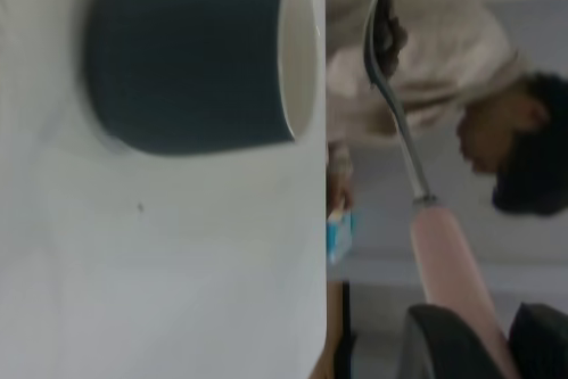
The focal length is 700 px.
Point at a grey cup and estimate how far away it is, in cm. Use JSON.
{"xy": [181, 54], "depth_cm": 28.3}
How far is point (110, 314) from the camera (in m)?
0.336
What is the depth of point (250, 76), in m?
0.274
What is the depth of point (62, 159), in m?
0.292
